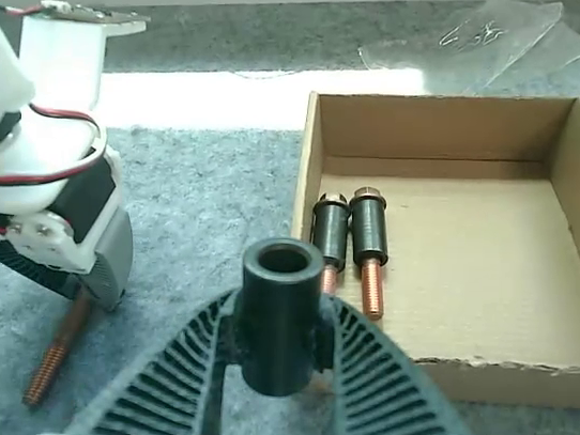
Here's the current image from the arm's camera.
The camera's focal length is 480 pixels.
From the camera's point of view, which is nearer: the surface at column 181, row 336 or the surface at column 252, row 395? Answer in a sentence. In the comparison between the surface at column 181, row 336 and the surface at column 252, row 395, the closer to the camera is the surface at column 181, row 336.
Who's farther from the camera here, the black sleeve near column 277, row 307 or the surface at column 232, row 198? Answer in a sentence. When the black sleeve near column 277, row 307 and the surface at column 232, row 198 are compared by camera distance, the farther is the surface at column 232, row 198.
Can you measure the black sleeve near column 277, row 307 to the surface at column 138, row 107? Answer in a sentence. The distance from the black sleeve near column 277, row 307 to the surface at column 138, row 107 is 290mm.
Depth to the surface at column 340, row 159, please. Answer in a sentence. The photo places the surface at column 340, row 159 at a depth of 303mm.
Tell me the distance from the viewpoint to the surface at column 138, row 107. Answer in a sentence. The surface at column 138, row 107 lies at roughly 352mm from the camera.
Is it the case that the surface at column 388, row 174 is closer to the camera than the surface at column 464, row 370? No.
